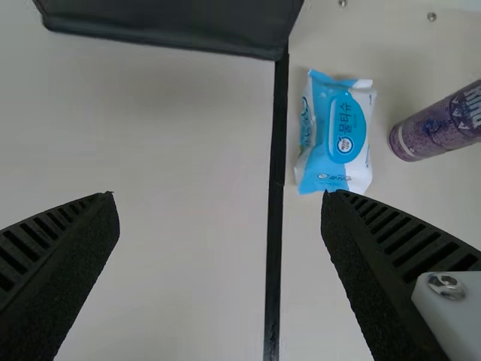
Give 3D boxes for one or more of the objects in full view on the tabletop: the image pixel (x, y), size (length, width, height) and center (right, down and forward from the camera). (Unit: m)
1. blue wet wipes pack: [336, 116], [0.142, 0.084, 0.059], [0.110, -0.056, 0.351] m

